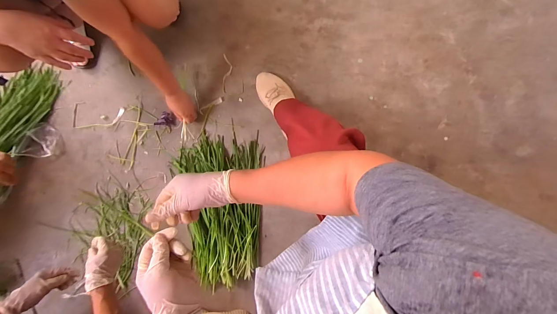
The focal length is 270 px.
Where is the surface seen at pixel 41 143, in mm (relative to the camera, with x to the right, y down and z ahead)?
(-813, -45, 939)

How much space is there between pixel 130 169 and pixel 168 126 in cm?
19.5

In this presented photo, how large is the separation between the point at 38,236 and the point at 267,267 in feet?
2.77

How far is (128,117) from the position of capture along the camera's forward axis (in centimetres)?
94.0

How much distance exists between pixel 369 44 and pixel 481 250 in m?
0.87

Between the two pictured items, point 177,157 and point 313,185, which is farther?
point 177,157

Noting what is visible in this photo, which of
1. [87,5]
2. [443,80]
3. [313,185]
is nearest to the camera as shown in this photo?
[313,185]

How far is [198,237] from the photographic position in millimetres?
862

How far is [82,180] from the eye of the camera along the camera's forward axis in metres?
0.95

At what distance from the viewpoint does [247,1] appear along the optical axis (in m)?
0.91

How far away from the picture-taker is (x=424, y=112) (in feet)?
2.86

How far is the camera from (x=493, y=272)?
15.4 cm

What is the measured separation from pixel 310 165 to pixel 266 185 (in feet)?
0.23

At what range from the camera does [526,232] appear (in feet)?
0.57

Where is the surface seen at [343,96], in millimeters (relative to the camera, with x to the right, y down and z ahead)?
(207, -193, 878)

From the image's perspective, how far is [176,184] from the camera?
16.93 inches

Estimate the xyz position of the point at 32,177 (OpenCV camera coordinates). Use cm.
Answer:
(-84.1, 7.2, 93.8)

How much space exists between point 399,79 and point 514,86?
359 mm

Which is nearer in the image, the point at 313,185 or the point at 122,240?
the point at 313,185

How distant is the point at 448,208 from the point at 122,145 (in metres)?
0.97

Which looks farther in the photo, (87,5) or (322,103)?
(322,103)

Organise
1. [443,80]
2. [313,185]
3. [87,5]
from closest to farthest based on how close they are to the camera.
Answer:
[313,185]
[87,5]
[443,80]

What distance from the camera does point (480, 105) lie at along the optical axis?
0.86 m
